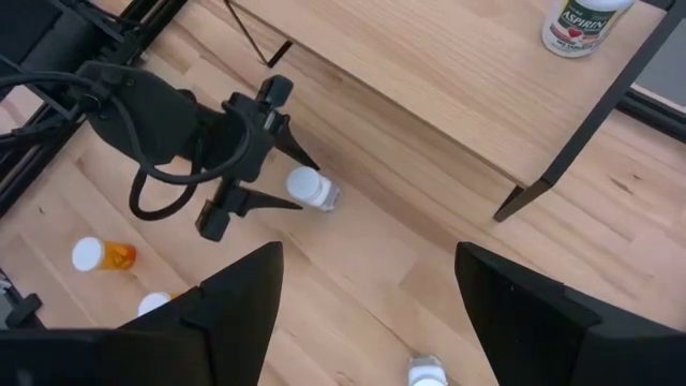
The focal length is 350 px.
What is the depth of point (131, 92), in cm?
23.5
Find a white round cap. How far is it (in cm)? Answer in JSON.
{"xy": [89, 248], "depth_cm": 45.6}
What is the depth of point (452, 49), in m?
0.332
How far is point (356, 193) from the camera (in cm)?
47.1
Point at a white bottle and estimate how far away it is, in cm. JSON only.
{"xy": [582, 20], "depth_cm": 26.6}
